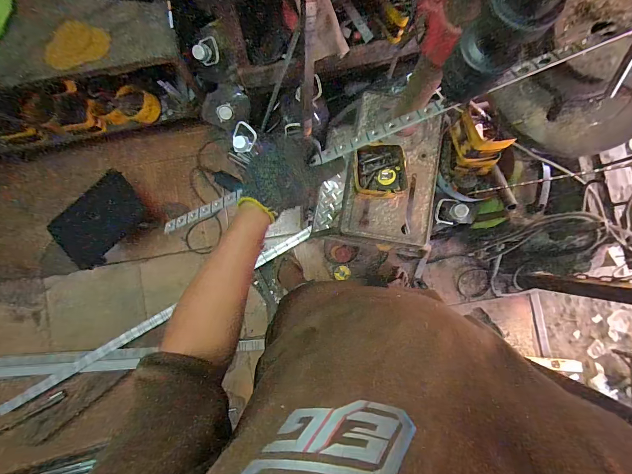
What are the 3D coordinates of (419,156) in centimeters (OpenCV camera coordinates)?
(26.9, -20.9, 82.3)

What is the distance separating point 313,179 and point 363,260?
0.39 meters

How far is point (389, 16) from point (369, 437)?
0.94m

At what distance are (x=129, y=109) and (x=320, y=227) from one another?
751 mm

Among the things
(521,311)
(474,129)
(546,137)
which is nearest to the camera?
(546,137)

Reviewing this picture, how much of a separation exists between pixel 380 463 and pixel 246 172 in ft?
3.54

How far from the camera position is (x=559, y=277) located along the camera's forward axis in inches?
42.97

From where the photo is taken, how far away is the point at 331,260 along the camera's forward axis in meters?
1.30

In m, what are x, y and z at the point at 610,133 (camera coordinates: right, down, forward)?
(0.411, -0.144, 0.440)

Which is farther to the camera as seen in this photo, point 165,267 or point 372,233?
point 165,267

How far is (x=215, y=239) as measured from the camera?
1136mm

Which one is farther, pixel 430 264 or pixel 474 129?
pixel 430 264

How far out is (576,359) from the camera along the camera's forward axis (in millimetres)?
1367

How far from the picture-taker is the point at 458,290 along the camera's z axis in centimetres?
129.0

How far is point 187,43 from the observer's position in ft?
2.97

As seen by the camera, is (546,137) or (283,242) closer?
(546,137)

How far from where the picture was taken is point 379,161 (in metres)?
0.79

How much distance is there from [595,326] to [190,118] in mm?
1884

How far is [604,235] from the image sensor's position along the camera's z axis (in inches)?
33.97

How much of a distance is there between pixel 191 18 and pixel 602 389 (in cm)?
204.5

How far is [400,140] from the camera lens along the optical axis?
810 mm

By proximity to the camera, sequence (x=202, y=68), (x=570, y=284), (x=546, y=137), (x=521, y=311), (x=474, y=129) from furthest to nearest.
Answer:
1. (x=521, y=311)
2. (x=570, y=284)
3. (x=202, y=68)
4. (x=474, y=129)
5. (x=546, y=137)

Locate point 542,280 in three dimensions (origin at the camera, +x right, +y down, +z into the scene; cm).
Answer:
(80.7, 15.4, 112.6)
